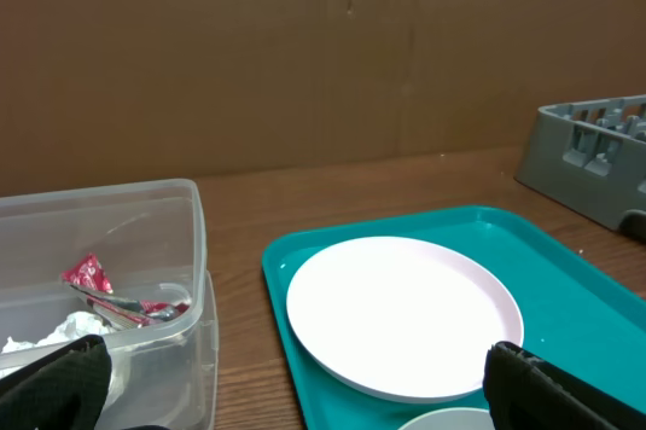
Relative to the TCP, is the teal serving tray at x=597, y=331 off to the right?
Yes

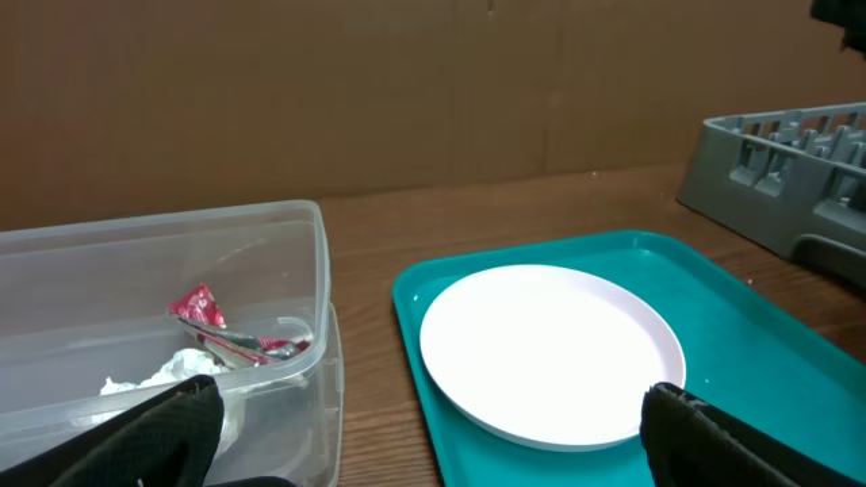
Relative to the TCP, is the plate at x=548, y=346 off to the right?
Yes

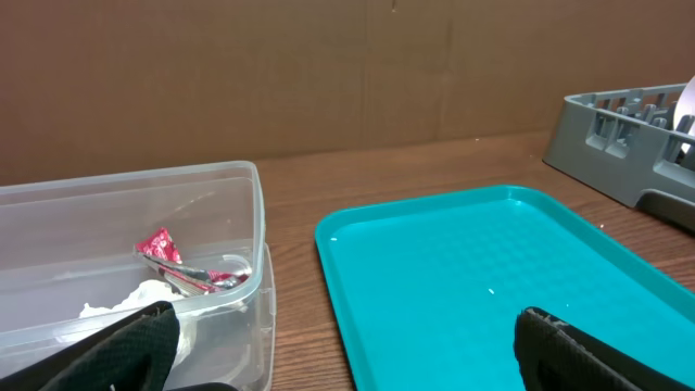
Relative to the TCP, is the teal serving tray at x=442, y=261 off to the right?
Yes

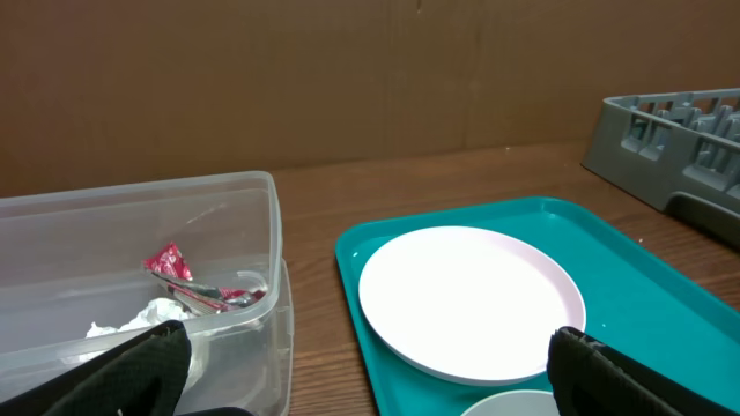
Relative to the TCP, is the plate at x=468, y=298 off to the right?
Yes

